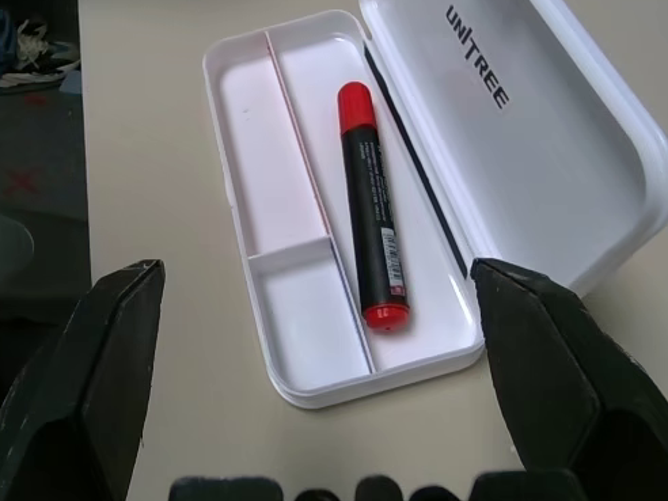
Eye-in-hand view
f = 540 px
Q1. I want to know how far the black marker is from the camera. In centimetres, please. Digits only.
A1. 22.0

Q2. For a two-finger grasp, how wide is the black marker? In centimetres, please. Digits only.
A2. 1.7

